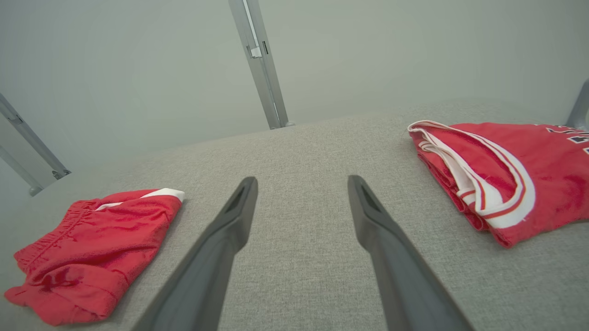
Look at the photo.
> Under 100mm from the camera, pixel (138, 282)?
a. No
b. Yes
a
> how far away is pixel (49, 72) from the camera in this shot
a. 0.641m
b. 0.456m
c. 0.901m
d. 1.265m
a
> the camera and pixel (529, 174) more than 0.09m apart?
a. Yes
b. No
a
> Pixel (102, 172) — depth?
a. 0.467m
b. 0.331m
a
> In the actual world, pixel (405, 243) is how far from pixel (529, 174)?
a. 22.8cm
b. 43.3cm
a
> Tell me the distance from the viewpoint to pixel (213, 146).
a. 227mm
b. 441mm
b
